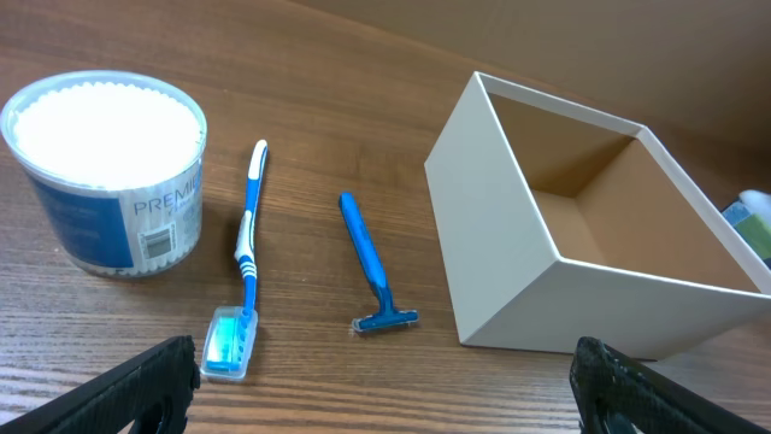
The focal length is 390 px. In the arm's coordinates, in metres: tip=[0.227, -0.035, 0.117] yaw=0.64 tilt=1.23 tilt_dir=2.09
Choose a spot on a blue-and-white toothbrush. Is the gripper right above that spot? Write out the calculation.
Blue-and-white toothbrush: at (231, 335)
Going straight down, the gripper lands: below the picture
Error right in the picture ≈ -0.043 m
Error up in the picture ≈ 0.056 m
Picture right, in the arm's axes = (cos(yaw), sin(yaw)) = (cos(0.64), sin(0.64)) = (0.802, 0.597)
Picture up, in the arm's axes = (-sin(yaw), cos(yaw)) = (-0.597, 0.802)
Move = error right · picture right + error up · picture up = -0.043 · (0.802, 0.597) + 0.056 · (-0.597, 0.802) = (-0.068, 0.019) m
Target = tip + move = (0.227, -0.035) + (-0.068, 0.019) = (0.159, -0.016) m
Length of the move = √((-0.068)² + 0.019²) = 0.071 m
Lined up (within 0.02 m)? 0.071 ≥ 0.02, so no
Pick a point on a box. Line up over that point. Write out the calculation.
Box: at (593, 248)
Going straight down, the gripper lands: below the picture
Error right in the picture ≈ 0.264 m
Error up in the picture ≈ 0.202 m
Picture right, in the arm's axes = (cos(yaw), sin(yaw)) = (cos(0.64), sin(0.64)) = (0.802, 0.597)
Picture up, in the arm's axes = (-sin(yaw), cos(yaw)) = (-0.597, 0.802)
Move = error right · picture right + error up · picture up = 0.264 · (0.802, 0.597) + 0.202 · (-0.597, 0.802) = (0.091, 0.320) m
Target = tip + move = (0.227, -0.035) + (0.091, 0.320) = (0.318, 0.285) m
Length of the move = √(0.091² + 0.320²) = 0.333 m
Lined up before moving (within 0.02 m)? 0.333 ≥ 0.02, so no
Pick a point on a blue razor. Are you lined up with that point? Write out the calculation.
Blue razor: at (389, 317)
Going straight down, the gripper lands: below the picture
Error right in the picture ≈ 0.046 m
Error up in the picture ≈ 0.084 m
Picture right, in the arm's axes = (cos(yaw), sin(yaw)) = (cos(0.64), sin(0.64)) = (0.802, 0.597)
Picture up, in the arm's axes = (-sin(yaw), cos(yaw)) = (-0.597, 0.802)
Move = error right · picture right + error up · picture up = 0.046 · (0.802, 0.597) + 0.084 · (-0.597, 0.802) = (-0.013, 0.095) m
Target = tip + move = (0.227, -0.035) + (-0.013, 0.095) = (0.214, 0.060) m
Length of the move = √((-0.013)² + 0.095²) = 0.096 m
Lined up (within 0.02 m)? 0.096 ≥ 0.02, so no
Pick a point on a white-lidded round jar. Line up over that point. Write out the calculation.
White-lidded round jar: at (103, 128)
Going straight down, the gripper lands: below the picture
Error right in the picture ≈ -0.124 m
Error up in the picture ≈ 0.117 m
Picture right, in the arm's axes = (cos(yaw), sin(yaw)) = (cos(0.64), sin(0.64)) = (0.802, 0.597)
Picture up, in the arm's axes = (-sin(yaw), cos(yaw)) = (-0.597, 0.802)
Move = error right · picture right + error up · picture up = -0.124 · (0.802, 0.597) + 0.117 · (-0.597, 0.802) = (-0.169, 0.020) m
Target = tip + move = (0.227, -0.035) + (-0.169, 0.020) = (0.058, -0.015) m
Length of the move = √((-0.169)² + 0.020²) = 0.170 m
Lined up before moving (within 0.02 m)? 0.170 ≥ 0.02, so no
